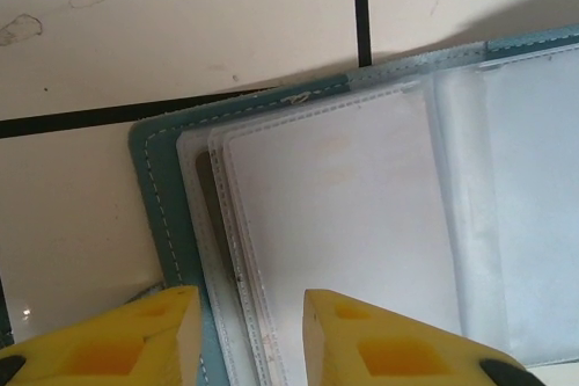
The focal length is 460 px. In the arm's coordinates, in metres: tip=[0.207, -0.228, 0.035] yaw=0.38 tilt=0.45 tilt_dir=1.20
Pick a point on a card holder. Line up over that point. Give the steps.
Card holder: at (341, 209)
Spot straight below the gripper: (225, 270)
Gap right in the picture ≈ 0.030 m
Gap up in the picture ≈ 0.014 m
Picture right, in the arm's axes = (cos(yaw), sin(yaw)) = (cos(0.38), sin(0.38)) = (0.929, 0.371)
Picture up, in the arm's axes = (-sin(yaw), cos(yaw)) = (-0.371, 0.929)
Move = gap right · picture right + gap up · picture up = 0.030 · (0.929, 0.371) + 0.014 · (-0.371, 0.929) = (0.023, 0.024) m
Goal = tip + move = (0.207, -0.228) + (0.023, 0.024) = (0.230, -0.204) m
Distance to move = √(0.023² + 0.024²) = 0.033 m
Lined up to begin with (within 0.02 m)? 0.033 ≥ 0.02, so no
